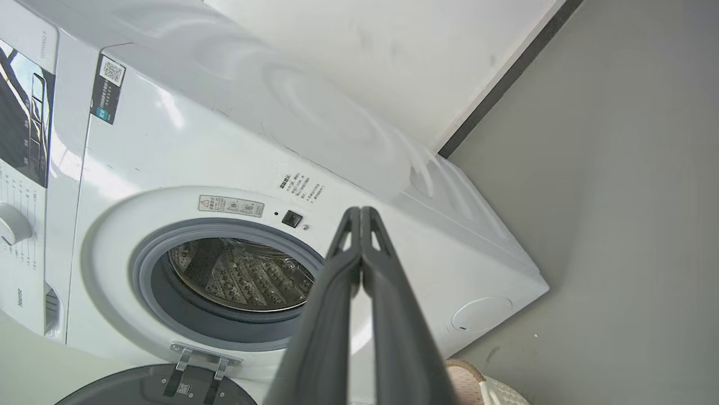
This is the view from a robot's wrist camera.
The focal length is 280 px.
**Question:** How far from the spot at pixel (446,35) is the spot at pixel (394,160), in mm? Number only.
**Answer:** 507

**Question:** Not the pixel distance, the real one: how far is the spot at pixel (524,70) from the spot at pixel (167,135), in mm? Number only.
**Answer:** 959

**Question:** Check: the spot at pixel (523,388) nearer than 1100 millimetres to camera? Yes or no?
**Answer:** yes

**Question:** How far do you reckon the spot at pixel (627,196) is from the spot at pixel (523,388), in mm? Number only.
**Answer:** 376

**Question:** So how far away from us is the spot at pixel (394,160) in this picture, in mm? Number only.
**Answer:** 530

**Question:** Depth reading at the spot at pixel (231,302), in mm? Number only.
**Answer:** 630

